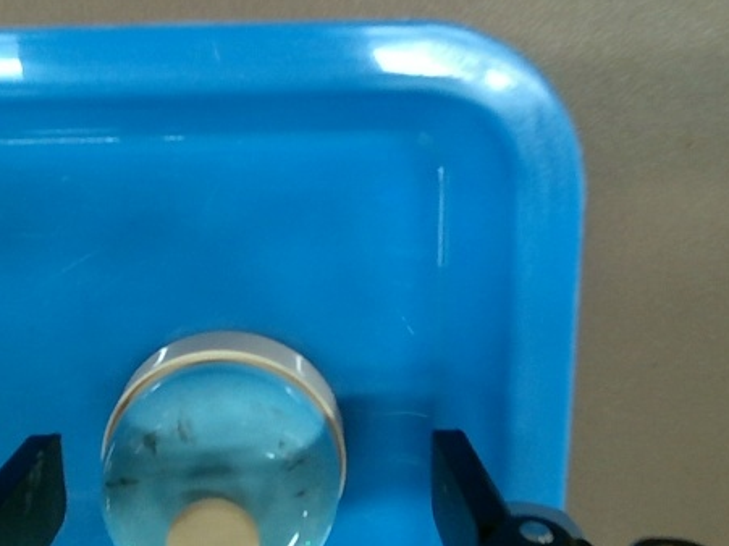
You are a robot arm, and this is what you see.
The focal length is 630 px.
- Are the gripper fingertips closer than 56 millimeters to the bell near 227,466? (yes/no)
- Yes
